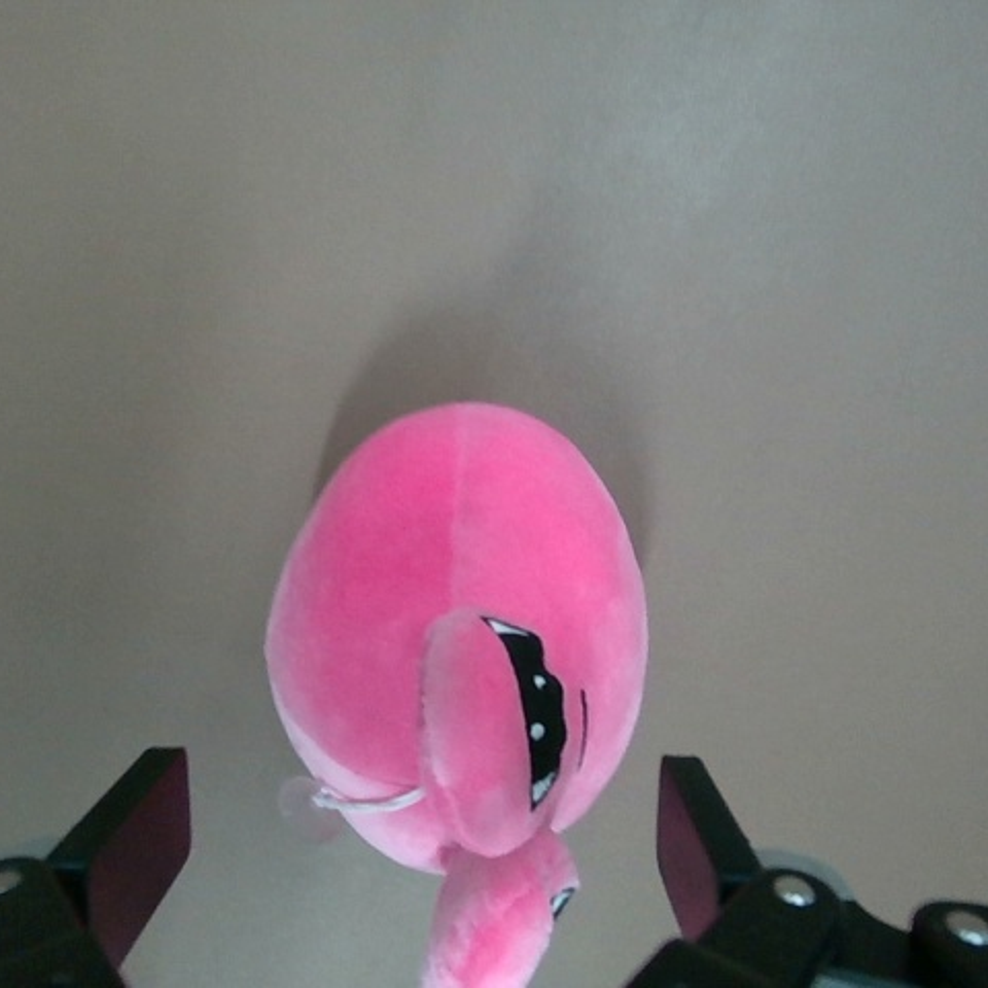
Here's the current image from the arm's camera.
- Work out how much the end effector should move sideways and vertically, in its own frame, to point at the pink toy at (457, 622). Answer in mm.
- The gripper should go 5 mm right and 25 mm up.
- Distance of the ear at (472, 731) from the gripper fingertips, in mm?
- Something like 33 mm.
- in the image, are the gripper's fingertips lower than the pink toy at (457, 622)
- Yes.
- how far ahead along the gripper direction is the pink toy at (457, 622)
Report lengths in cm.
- Roughly 5.5 cm.
